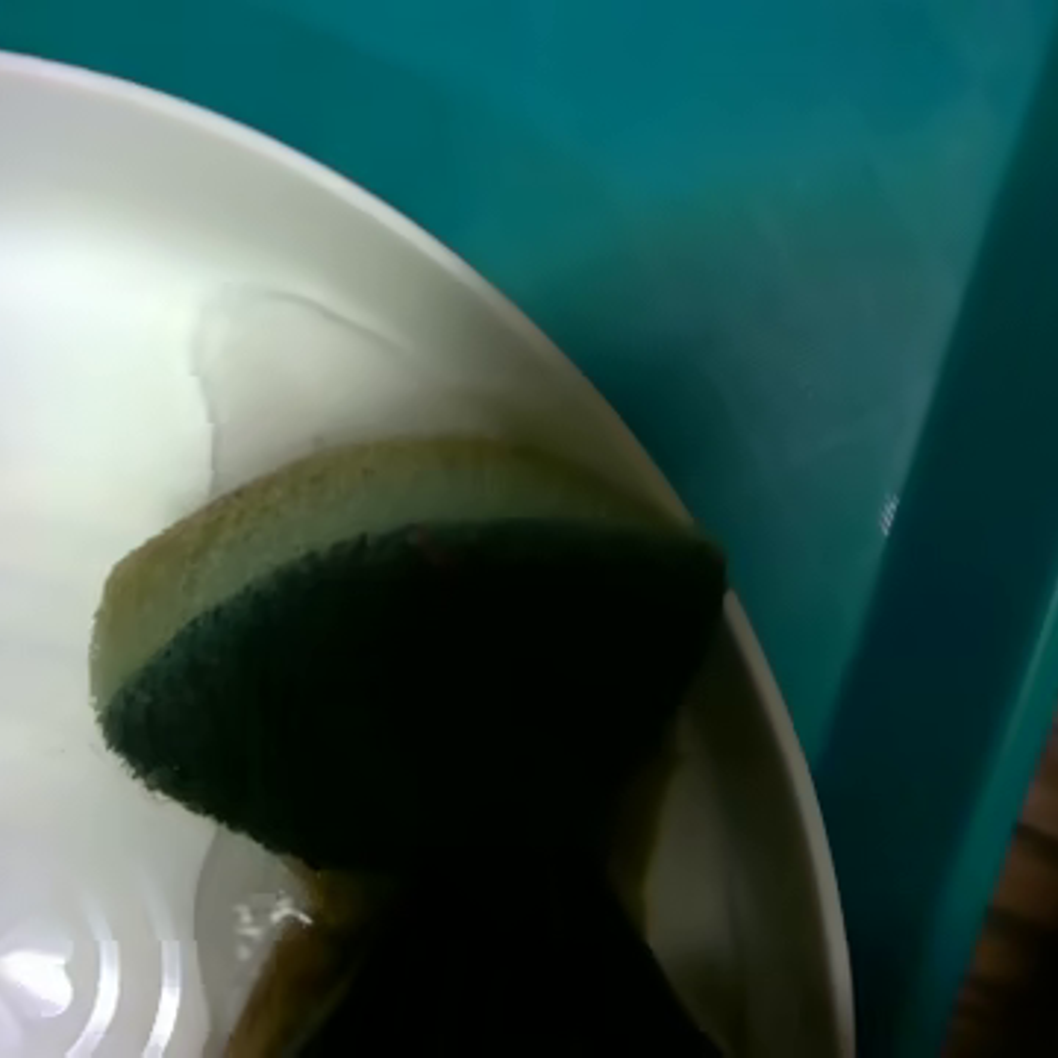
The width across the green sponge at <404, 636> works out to 0.055 m.
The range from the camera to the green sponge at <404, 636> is 0.087 m.
